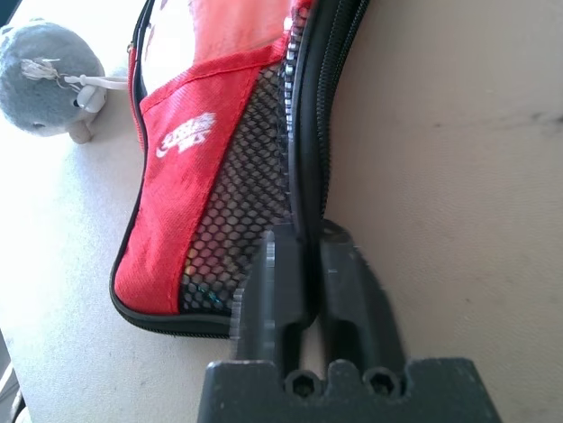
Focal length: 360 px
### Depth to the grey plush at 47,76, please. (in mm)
approximately 249 mm

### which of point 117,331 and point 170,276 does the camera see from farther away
point 117,331

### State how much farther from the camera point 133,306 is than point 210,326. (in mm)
approximately 22 mm

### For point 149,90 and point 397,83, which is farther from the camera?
point 149,90

